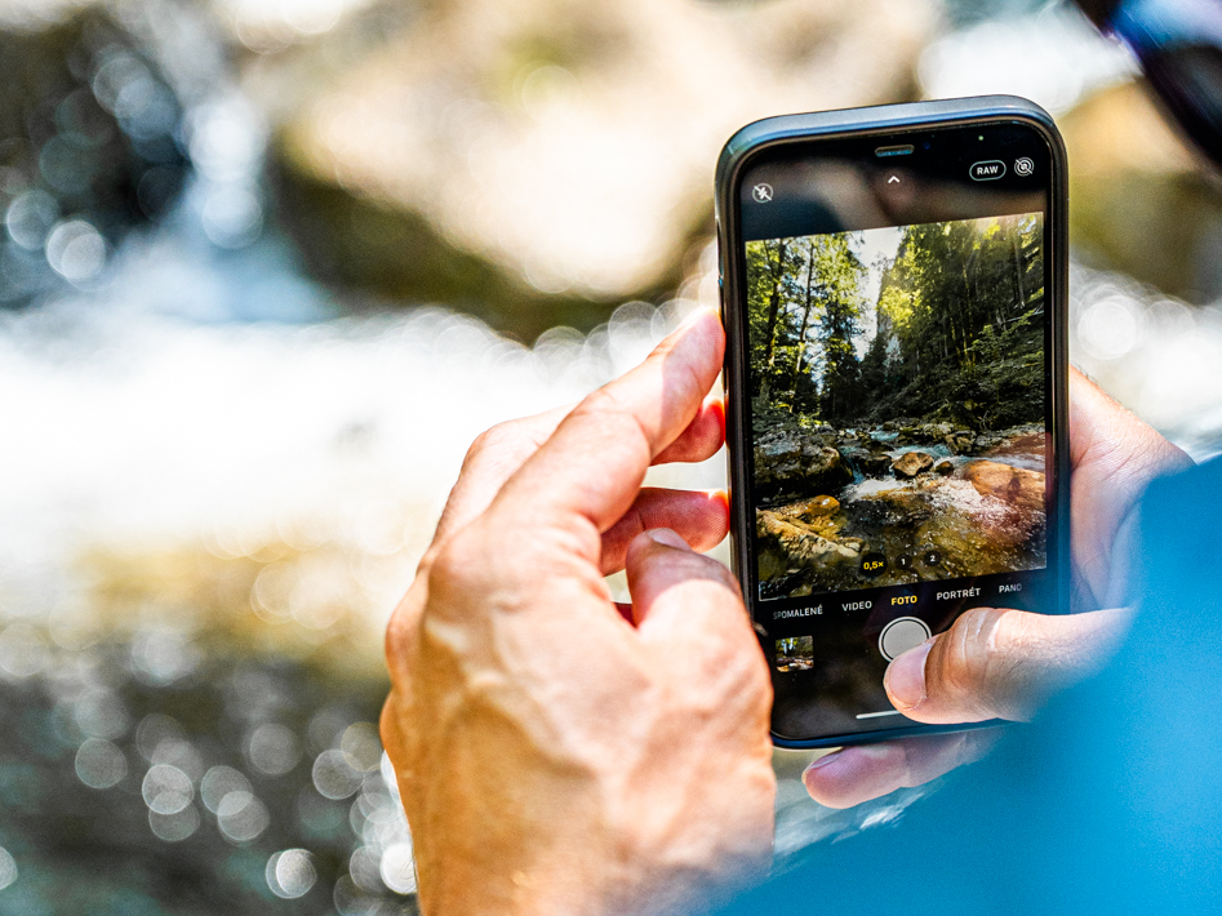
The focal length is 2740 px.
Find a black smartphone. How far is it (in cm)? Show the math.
Pixel: (889, 388)
Opposite edges: (858, 739), (915, 105)
Apparent size = √((915 - 858)² + (739 - 105)²) = 637 px
True size ≈ 13.7 cm
Distance from the camera = focal length · true size / apparent size = 2740 · 13.7 / 637 = 58.9 cm
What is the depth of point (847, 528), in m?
0.590
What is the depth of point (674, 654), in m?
0.559
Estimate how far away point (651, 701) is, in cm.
55.4
